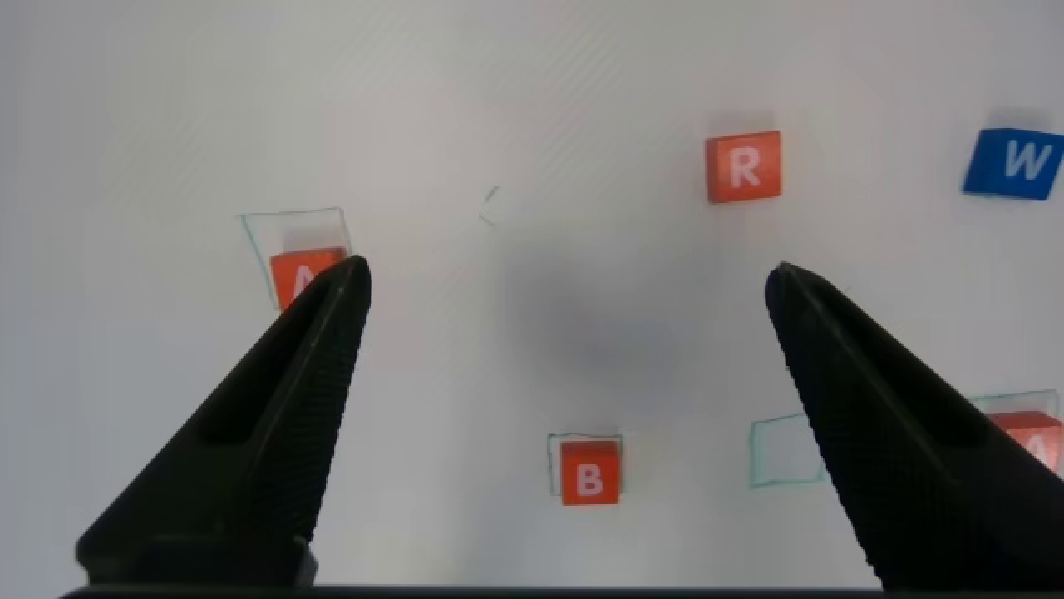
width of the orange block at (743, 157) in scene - 3.2 cm
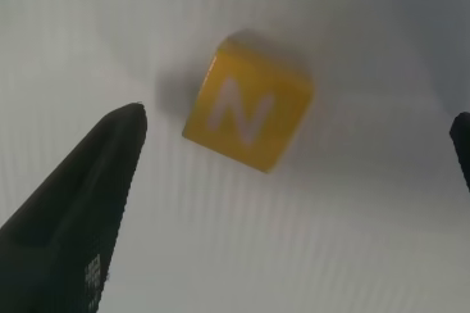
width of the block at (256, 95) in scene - 2.9 cm
